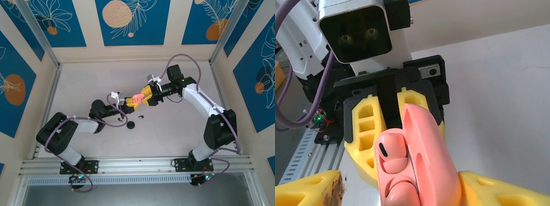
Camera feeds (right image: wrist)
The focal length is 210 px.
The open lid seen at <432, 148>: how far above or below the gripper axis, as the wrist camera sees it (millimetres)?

up 17 mm

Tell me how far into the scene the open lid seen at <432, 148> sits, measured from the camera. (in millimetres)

~87 mm

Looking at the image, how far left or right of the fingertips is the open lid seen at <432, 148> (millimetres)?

right 14 mm

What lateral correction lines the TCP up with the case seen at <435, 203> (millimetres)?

right 13 mm

